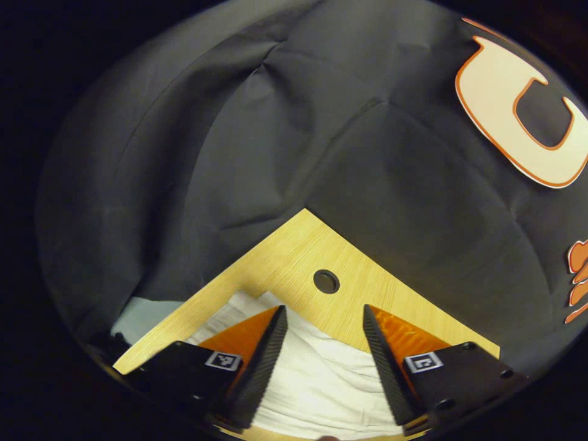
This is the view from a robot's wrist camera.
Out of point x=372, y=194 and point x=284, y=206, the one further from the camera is point x=284, y=206.
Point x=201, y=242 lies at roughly 15.3 in from the camera.
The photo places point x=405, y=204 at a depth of 11.4 in.
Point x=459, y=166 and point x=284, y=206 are 12.5 in apart.
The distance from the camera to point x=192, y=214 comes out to 14.2 in.
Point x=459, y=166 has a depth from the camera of 7.6 in.
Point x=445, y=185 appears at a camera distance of 8.8 in.
